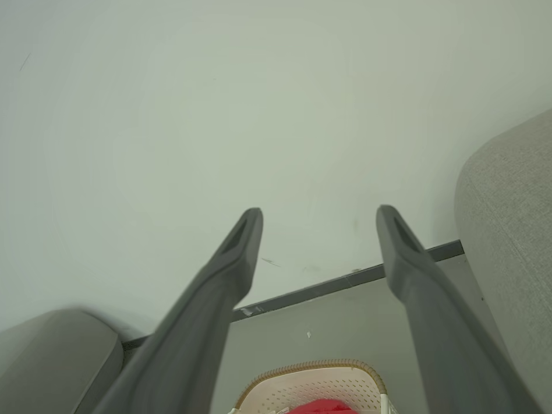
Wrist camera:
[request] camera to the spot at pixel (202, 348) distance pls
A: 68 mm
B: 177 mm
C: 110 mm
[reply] A
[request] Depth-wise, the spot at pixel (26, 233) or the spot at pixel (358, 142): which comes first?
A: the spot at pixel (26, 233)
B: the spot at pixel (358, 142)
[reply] B
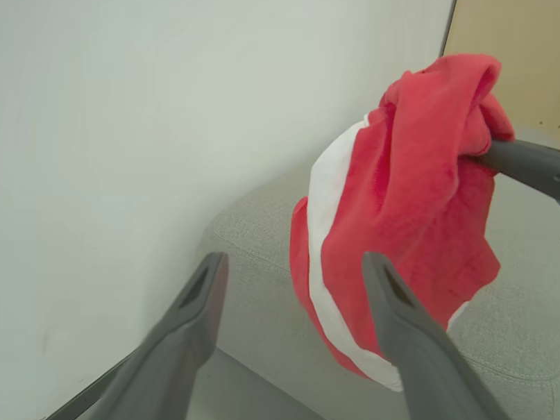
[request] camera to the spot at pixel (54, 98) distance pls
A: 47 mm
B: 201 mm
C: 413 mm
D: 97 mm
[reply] C
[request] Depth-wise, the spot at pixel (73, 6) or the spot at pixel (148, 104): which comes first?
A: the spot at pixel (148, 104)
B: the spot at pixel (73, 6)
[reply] B
